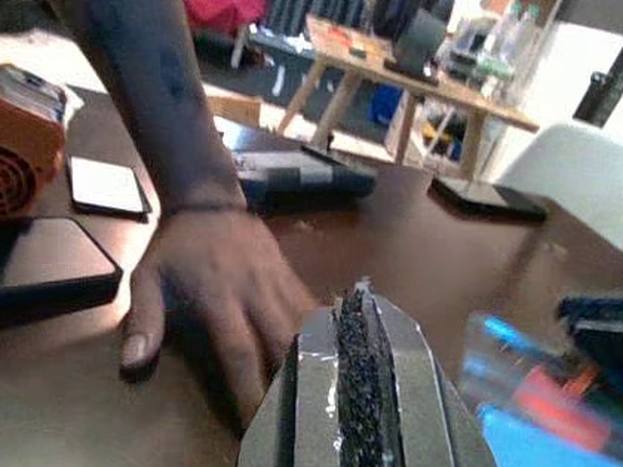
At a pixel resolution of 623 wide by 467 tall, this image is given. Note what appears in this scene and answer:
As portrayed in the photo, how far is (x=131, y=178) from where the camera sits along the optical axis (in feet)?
1.654

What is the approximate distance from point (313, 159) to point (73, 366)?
38.6 cm

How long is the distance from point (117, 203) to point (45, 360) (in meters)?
0.185

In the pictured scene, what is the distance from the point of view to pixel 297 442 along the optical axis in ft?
0.241

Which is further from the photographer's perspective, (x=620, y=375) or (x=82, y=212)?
(x=82, y=212)

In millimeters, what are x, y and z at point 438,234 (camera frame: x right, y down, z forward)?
(141, 1, 683)

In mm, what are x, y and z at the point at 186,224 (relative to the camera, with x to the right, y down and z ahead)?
(-71, -5, 339)

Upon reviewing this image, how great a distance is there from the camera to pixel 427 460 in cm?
7.2

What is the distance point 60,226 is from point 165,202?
3.41 inches

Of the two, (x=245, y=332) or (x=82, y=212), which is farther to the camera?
(x=82, y=212)

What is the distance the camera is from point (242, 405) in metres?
0.290

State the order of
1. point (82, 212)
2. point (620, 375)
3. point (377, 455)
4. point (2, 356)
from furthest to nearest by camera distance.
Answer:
point (82, 212) > point (2, 356) > point (620, 375) > point (377, 455)

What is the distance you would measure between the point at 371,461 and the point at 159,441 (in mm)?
220

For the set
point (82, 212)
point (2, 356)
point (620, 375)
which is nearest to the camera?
point (620, 375)

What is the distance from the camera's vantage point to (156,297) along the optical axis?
322mm

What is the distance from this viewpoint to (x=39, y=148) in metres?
0.344

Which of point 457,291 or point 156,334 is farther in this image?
point 457,291

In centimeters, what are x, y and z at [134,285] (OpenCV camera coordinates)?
(-9.8, 2.9, 32.6)

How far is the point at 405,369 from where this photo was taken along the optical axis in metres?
0.086

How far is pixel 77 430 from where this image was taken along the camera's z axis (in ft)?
0.844

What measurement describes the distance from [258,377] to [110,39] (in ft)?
0.635

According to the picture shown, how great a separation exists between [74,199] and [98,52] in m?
0.153

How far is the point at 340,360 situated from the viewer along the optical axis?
3.53 inches
